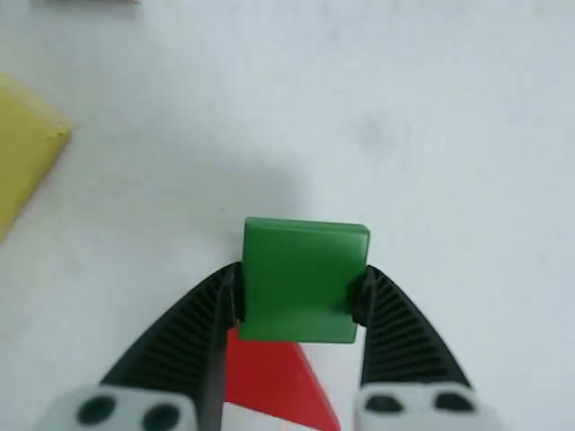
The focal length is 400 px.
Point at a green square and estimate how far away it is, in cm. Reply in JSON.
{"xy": [300, 265], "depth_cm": 12.0}
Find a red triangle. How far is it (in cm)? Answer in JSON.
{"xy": [270, 377], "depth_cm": 16.5}
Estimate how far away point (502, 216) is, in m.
0.142
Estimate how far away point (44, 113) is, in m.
0.133
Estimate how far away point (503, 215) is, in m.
0.142
